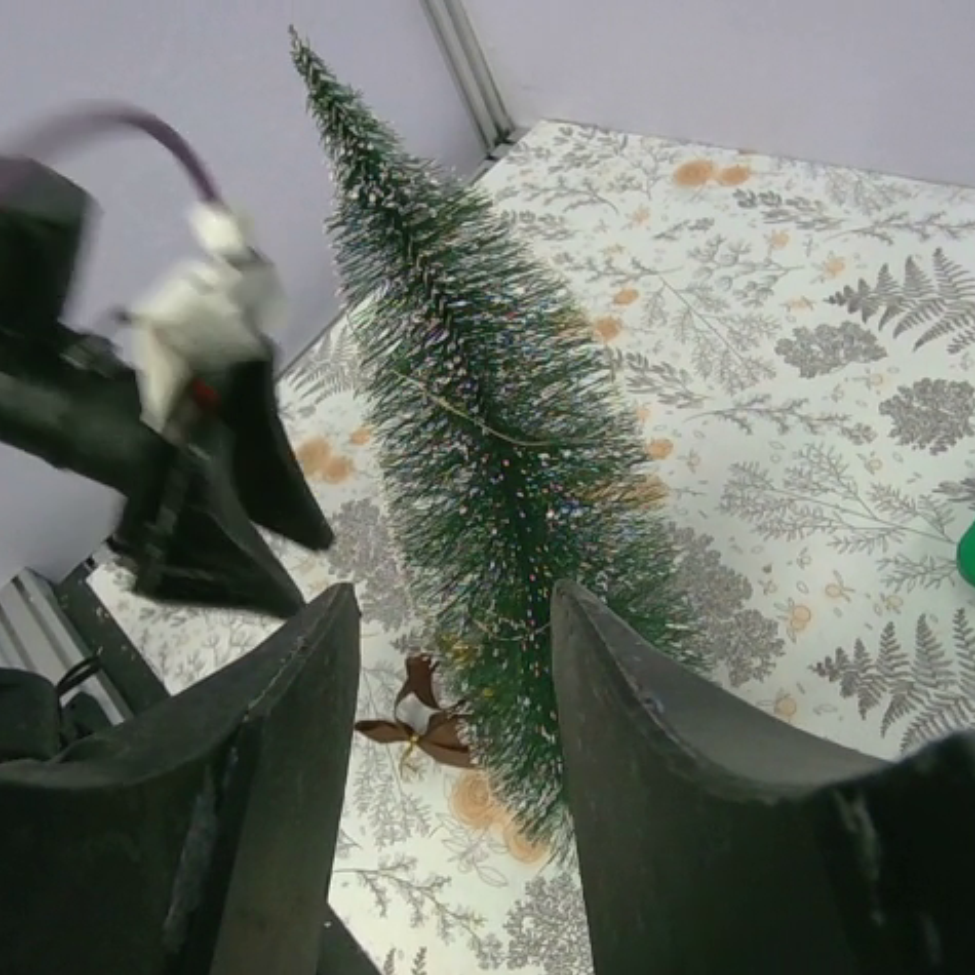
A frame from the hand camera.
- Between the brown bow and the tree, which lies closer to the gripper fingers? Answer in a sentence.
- Closer one's the tree.
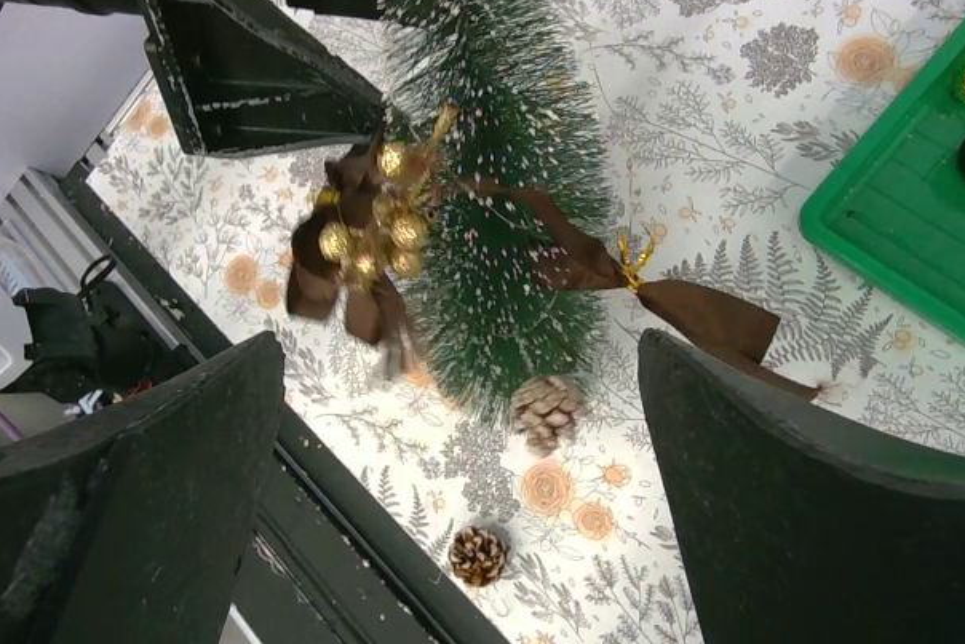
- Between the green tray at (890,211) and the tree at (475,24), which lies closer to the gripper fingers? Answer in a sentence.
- Closer one's the tree.
